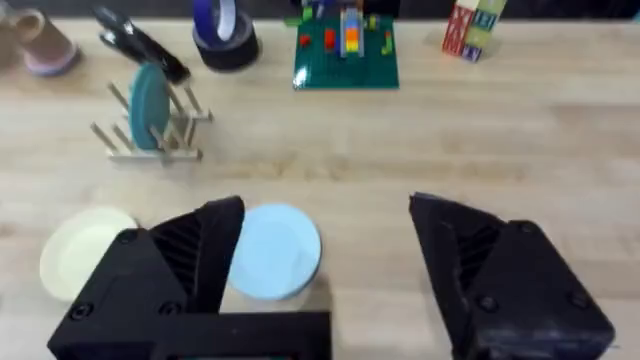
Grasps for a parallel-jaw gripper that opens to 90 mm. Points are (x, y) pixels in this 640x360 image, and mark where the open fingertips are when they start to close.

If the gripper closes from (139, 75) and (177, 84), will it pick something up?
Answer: Yes

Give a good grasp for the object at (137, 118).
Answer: [[117, 120], [178, 75]]

